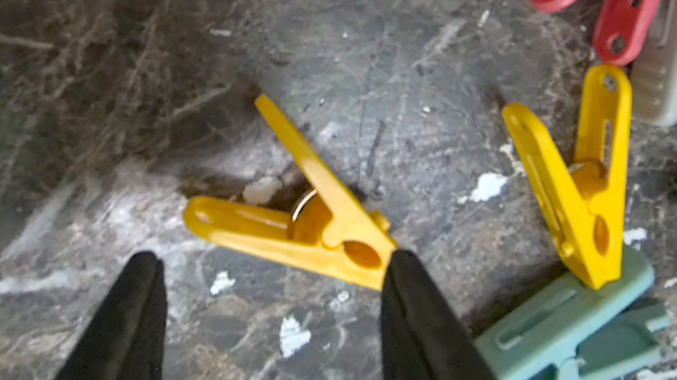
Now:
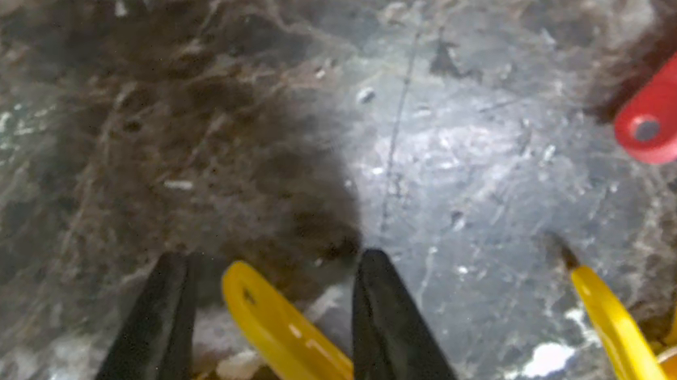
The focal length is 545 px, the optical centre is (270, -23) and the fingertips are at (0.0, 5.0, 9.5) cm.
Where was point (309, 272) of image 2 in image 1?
[315, 108]
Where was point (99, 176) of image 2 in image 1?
[160, 23]
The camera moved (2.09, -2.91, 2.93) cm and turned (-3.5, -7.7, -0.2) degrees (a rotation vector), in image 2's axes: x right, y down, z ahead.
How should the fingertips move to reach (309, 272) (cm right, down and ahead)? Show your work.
Match in image 1: (315, 108)
Lens distortion: small
Without the rotation = (315, 108) rotated by (3.5, 7.7, 0.2) degrees = (389, 76)
Shift in y = 76 - 272 = -196 px
Pixels from centre = 76 - (-23) = 99 px
Depth = (focal length * move down - pixels from centre * move ahead) / shift = (545 * (-2.91) - 99 * 2.93) / (-196) = (-1585.95 - 290.07) / (-196) = -1876.02 / (-196) = 9.6 cm
Right of the camera ~ 0.7 cm
Down from the camera ~ 4.9 cm
Offset = (right, down, depth) - fingertips = (0.7, 4.9, 9.6) - (0.0, 5.0, 9.5) = (0.7, -0.1, 0.1) cm
Is that point where the fingertips would close? yes
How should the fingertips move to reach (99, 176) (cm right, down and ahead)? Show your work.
Match in image 1: (160, 23)
Lens distortion: small
Without the rotation = (160, 23) rotated by (3.5, 7.7, 0.2) degrees = (235, -11)
Shift in y = -11 - 176 = -187 px
Pixels from centre = -11 - (-23) = 12 px
Depth = (focal length * move down - pixels from centre * move ahead) / shift = (545 * (-2.91) - 12 * 2.93) / (-187) = (-1585.95 - 35.16) / (-187) = -1621.11 / (-187) = 8.7 cm
Right of the camera ~ -2.7 cm
Down from the camera ~ 3.0 cm
Offset = (right, down, depth) - fingertips = (-2.7, 3.0, 8.7) - (0.0, 5.0, 9.5) = (-2.7, -2.0, -0.8) cm
Is that point where the fingertips would close? no
